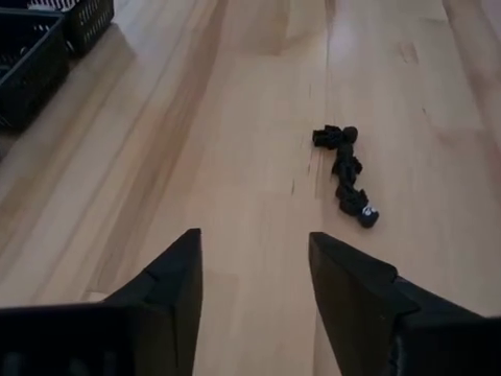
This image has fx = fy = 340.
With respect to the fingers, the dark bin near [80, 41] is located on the left.
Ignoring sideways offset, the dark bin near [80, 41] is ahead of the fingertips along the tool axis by 26.6 cm.
